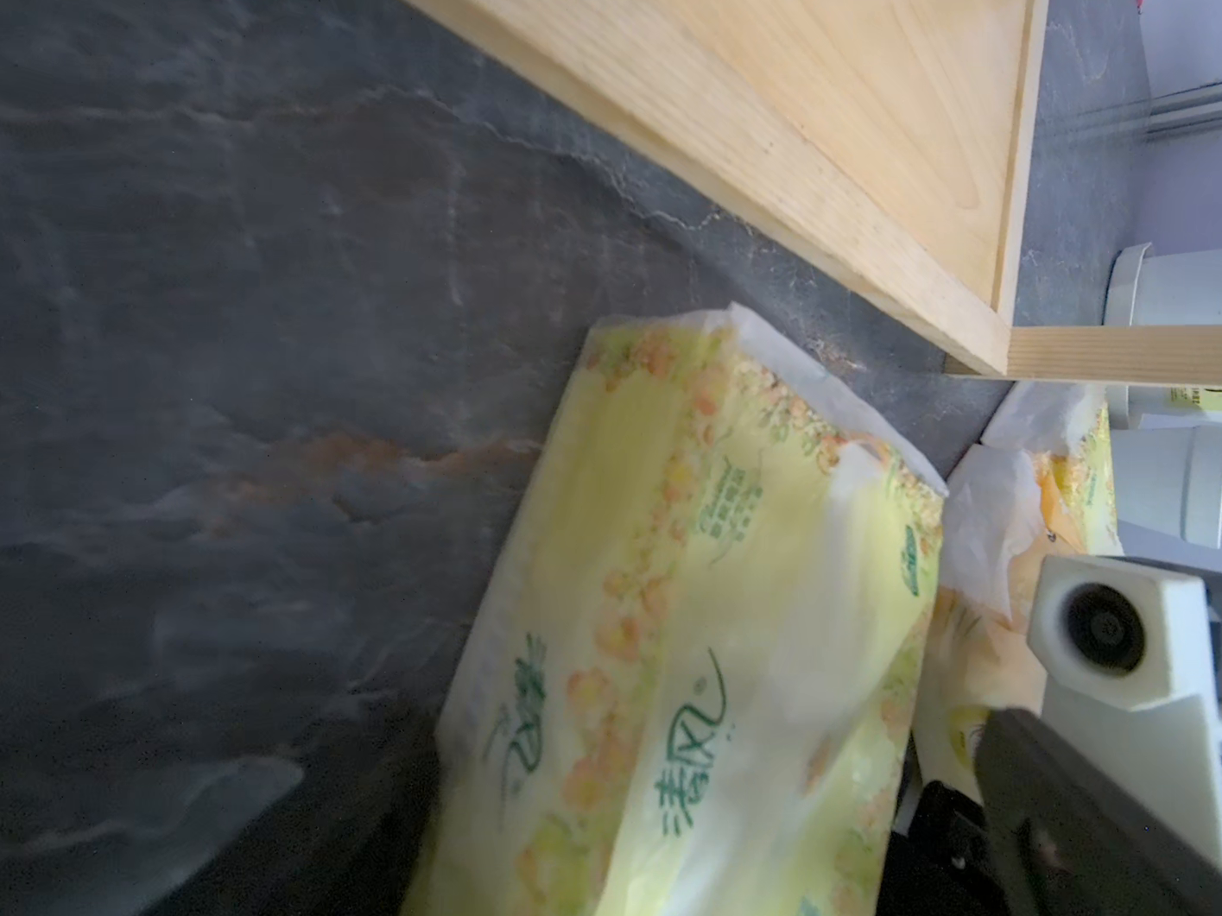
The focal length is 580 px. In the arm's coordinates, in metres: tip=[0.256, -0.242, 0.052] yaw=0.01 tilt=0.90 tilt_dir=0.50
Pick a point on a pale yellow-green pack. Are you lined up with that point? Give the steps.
Pale yellow-green pack: pixel (693, 663)
Where the gripper would land if lowered vertically: (560, 660)
Offset right in the image: about -0.007 m, after correcting for the viewing angle (in raw pixels, the point is right of the landing spot)
Offset up in the image: about 0.017 m
Image right, in the arm's axes = (cos(yaw), sin(yaw)) = (cos(0.01), sin(0.01)) = (1.000, 0.010)
Image up, in the arm's axes = (-sin(yaw), cos(yaw)) = (-0.010, 1.000)
Move = offset right * image right + offset up * image up = -0.007 * (1.000, 0.010) + 0.017 * (-0.010, 1.000) = (-0.007, 0.017) m
New position = tip + move = (0.256, -0.242) + (-0.007, 0.017) = (0.249, -0.225) m
Length of the move = sqrt((-0.007)^2 + 0.017^2) = 0.018 m
Lined up (within 0.02 m)? 0.018 < 0.02, so yes
